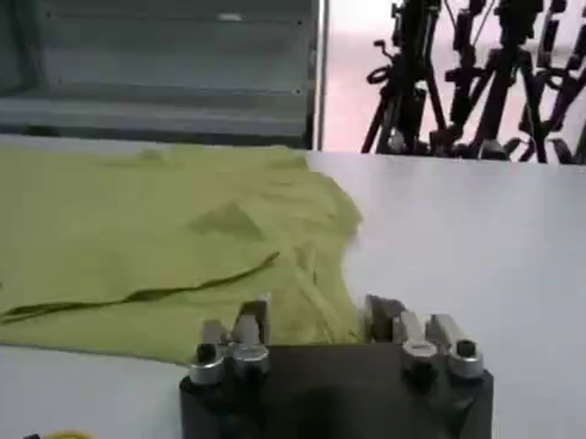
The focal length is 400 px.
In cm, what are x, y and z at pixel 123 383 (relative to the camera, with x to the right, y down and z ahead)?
(-7.7, 7.4, 18.1)

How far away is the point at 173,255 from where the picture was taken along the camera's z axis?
0.28m

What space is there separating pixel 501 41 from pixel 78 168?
3.411ft

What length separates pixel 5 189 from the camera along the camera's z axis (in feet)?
1.28

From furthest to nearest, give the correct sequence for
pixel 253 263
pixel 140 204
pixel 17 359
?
pixel 140 204 → pixel 253 263 → pixel 17 359

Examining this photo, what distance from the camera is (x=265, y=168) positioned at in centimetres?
44.8

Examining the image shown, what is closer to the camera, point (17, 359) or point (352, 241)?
point (17, 359)

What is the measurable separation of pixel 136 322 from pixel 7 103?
3.906 feet

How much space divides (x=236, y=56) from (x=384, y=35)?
45.8cm

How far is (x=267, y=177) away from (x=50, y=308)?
0.795 ft

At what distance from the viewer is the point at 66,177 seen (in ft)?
1.39

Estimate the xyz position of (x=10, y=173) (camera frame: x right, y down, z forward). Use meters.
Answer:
(-0.295, -0.048, 0.425)

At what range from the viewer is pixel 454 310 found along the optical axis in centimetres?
22.8

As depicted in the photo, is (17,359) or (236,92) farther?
(236,92)

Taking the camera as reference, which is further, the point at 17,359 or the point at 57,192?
the point at 57,192

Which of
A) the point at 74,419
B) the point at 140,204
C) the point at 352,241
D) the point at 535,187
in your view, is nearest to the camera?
the point at 74,419

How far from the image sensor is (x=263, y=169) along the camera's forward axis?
17.47 inches

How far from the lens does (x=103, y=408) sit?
169mm

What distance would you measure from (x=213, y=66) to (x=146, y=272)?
1.14 metres

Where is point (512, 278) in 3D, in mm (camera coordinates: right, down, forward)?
(149, 40, 258)

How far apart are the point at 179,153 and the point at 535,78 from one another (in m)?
1.00

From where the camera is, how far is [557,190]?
0.41 metres

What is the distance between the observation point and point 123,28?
4.104 feet
